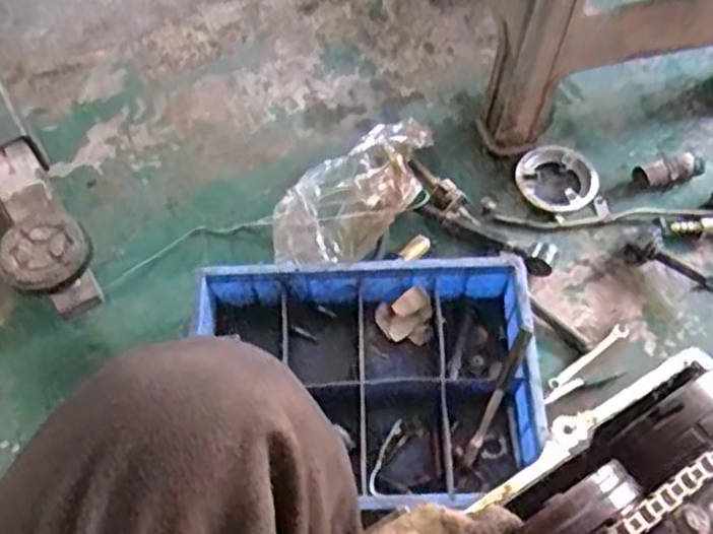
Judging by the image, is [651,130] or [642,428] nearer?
[642,428]

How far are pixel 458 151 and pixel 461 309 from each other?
11.00 inches

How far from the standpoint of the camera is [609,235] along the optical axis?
112.8 cm

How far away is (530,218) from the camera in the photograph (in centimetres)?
113.9

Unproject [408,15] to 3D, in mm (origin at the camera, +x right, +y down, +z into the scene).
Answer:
(97, -466, 1383)

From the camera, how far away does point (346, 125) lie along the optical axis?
1.236m

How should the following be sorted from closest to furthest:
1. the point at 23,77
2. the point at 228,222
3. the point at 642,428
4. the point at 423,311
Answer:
the point at 642,428 → the point at 423,311 → the point at 228,222 → the point at 23,77

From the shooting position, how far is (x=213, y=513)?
29.9 centimetres

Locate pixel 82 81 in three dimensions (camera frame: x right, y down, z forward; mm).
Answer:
(-475, -322, 1297)

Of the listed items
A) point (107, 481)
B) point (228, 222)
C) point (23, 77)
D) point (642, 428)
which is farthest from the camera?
point (23, 77)

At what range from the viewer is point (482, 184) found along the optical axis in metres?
1.166

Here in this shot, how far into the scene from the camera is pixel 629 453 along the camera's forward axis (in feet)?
1.364

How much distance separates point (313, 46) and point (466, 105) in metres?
0.300

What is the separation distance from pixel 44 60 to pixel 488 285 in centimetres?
85.5

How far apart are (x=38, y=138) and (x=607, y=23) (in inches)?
36.30

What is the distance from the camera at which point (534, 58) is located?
3.477 ft

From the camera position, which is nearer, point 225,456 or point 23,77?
point 225,456

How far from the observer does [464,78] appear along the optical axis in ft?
4.268

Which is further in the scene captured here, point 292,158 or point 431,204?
point 292,158

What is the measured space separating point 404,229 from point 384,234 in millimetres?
32

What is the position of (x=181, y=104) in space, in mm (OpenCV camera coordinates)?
(-307, -286, 1311)

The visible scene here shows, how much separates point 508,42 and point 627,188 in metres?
0.300

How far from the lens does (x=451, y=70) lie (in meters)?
1.308
